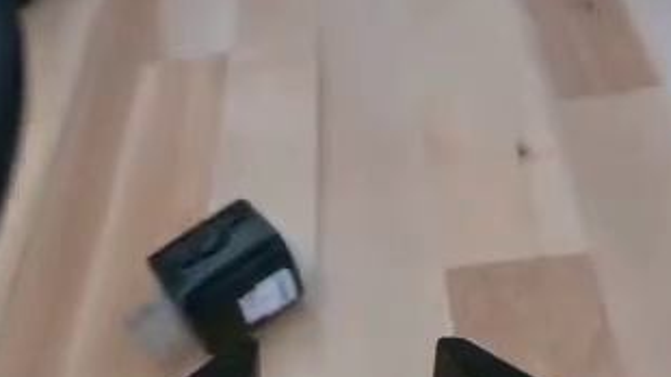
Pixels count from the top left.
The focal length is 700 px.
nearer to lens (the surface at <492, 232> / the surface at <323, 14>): The surface at <492, 232>
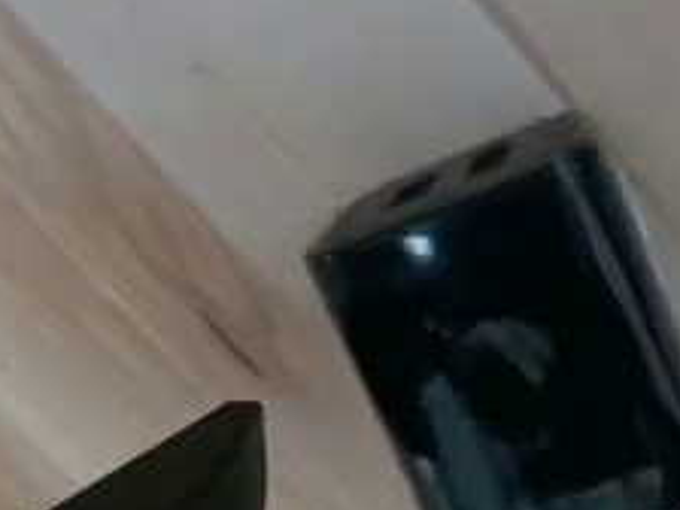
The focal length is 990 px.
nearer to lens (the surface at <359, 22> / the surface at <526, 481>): The surface at <526, 481>
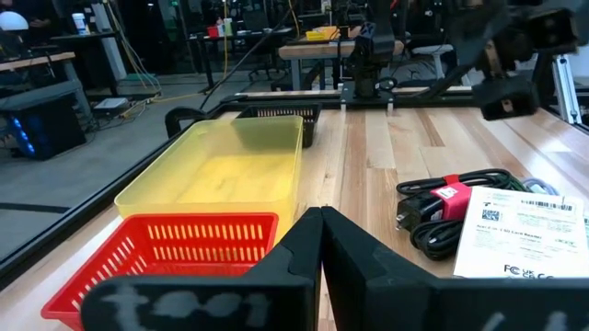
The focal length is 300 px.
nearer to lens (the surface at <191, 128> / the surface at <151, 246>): The surface at <151, 246>
